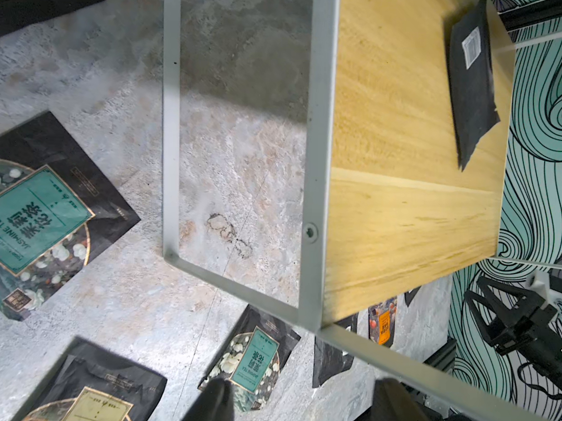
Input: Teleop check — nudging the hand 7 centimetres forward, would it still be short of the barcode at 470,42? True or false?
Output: True.
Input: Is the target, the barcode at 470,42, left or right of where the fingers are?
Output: Right.
